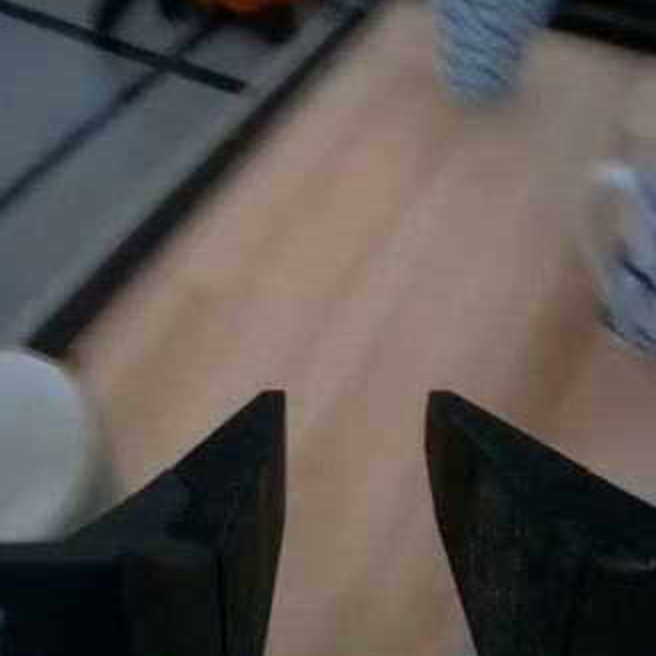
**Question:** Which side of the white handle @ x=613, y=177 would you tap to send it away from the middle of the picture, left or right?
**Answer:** Left.

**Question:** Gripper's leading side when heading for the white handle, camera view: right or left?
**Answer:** Right.

